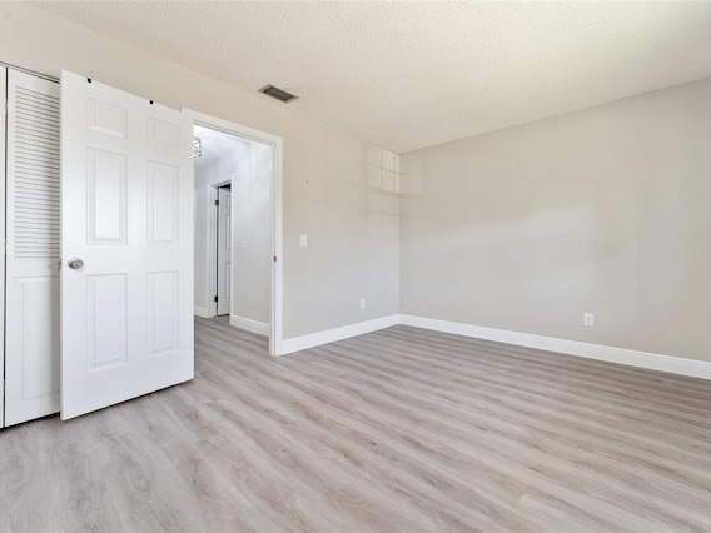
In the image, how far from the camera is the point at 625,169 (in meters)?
2.93

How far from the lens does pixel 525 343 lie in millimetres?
3554

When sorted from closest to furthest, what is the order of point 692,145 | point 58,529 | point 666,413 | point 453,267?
point 58,529 → point 666,413 → point 692,145 → point 453,267

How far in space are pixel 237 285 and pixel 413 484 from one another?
12.7 feet

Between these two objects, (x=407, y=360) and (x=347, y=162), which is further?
(x=347, y=162)

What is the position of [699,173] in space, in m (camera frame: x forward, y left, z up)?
(2.59, -2.81, 0.76)

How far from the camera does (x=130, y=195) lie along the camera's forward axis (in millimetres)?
2273

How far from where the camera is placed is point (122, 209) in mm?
2244

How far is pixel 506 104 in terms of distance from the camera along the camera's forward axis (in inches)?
122

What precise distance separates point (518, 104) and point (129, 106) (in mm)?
3204

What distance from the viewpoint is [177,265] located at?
253cm

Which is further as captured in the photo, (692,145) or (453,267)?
(453,267)

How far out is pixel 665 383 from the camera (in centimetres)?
249

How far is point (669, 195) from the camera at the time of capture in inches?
107

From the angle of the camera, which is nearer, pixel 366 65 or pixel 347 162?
pixel 366 65

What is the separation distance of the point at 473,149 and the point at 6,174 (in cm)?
407

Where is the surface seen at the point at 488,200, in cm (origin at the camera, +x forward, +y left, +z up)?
(385, -158, 78)

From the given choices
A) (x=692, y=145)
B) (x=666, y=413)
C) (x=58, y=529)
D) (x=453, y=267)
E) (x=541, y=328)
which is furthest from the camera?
(x=453, y=267)

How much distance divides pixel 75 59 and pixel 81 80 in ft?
0.76

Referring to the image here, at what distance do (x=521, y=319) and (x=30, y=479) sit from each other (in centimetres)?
389

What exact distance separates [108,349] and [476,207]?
148 inches

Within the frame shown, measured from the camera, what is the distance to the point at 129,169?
227cm

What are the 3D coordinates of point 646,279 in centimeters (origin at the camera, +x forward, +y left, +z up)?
(283, -259, -12)
